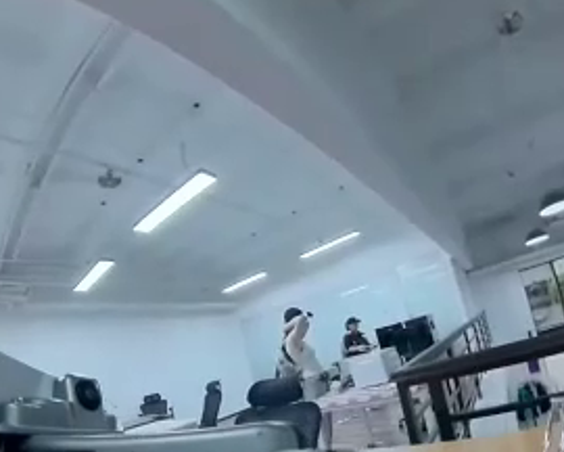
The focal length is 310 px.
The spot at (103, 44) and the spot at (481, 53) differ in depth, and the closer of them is the spot at (103, 44).
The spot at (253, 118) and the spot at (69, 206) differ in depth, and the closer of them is the spot at (253, 118).
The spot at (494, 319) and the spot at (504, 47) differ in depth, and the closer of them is the spot at (504, 47).
